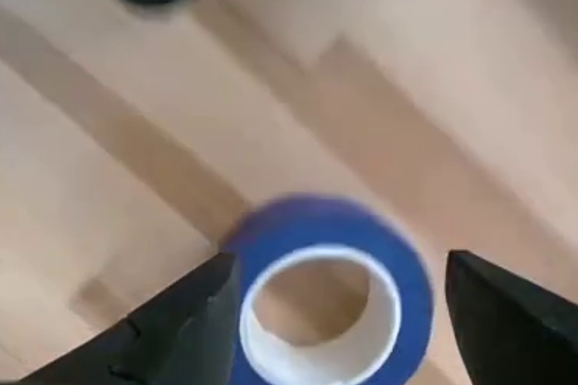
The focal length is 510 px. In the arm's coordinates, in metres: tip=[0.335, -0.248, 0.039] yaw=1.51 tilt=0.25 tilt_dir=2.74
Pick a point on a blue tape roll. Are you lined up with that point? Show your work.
Blue tape roll: pixel (331, 312)
Where the gripper would land: (339, 251)
Offset right in the picture: about 0.002 m
Offset up in the picture: about -0.026 m
Picture right, in the arm's axes = (cos(yaw), sin(yaw)) = (cos(1.51), sin(1.51)) = (0.061, 0.998)
Picture up, in the arm's axes = (-sin(yaw), cos(yaw)) = (-0.998, 0.061)
Move = offset right * picture right + offset up * picture up = 0.002 * (0.061, 0.998) + (-0.026) * (-0.998, 0.061) = (0.026, 0.000) m
Goal = tip + move = (0.335, -0.248) + (0.026, 0.000) = (0.361, -0.248) m
Distance to move = sqrt(0.026^2 + 0.000^2) = 0.026 m
Lined up (within 0.02 m)? 0.026 >= 0.02, so no
